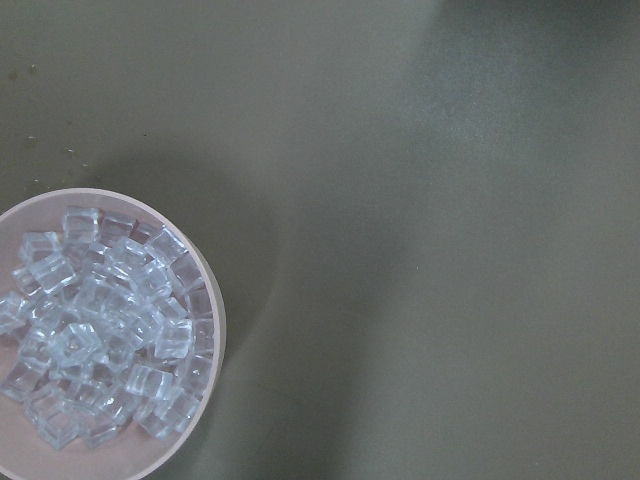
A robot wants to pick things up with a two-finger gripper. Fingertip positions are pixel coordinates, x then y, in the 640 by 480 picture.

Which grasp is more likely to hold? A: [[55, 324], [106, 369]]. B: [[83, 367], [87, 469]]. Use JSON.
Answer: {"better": "A", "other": "finger_hits_object"}

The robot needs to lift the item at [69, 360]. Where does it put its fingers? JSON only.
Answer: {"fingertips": [[56, 324], [99, 376]]}

